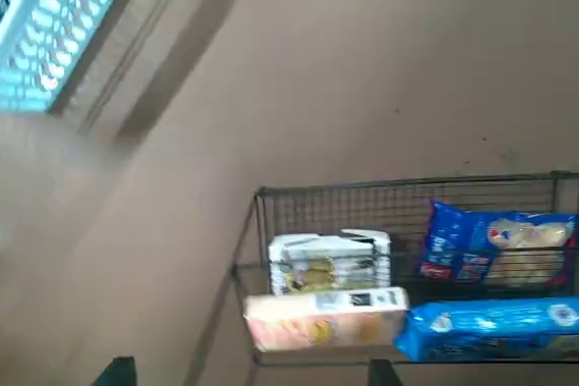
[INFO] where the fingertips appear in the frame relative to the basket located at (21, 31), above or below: below
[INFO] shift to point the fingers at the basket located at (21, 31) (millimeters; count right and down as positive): (-251, -221)
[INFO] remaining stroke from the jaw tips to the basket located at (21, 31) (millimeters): 267
